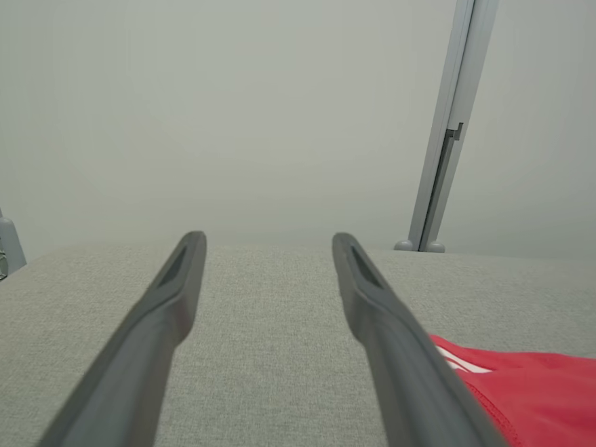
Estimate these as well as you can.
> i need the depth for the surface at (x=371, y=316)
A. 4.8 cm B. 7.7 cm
B
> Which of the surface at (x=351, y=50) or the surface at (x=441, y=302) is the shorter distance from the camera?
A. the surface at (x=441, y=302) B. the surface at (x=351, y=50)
A
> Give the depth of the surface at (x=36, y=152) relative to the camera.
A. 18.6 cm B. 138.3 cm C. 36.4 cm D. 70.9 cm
D
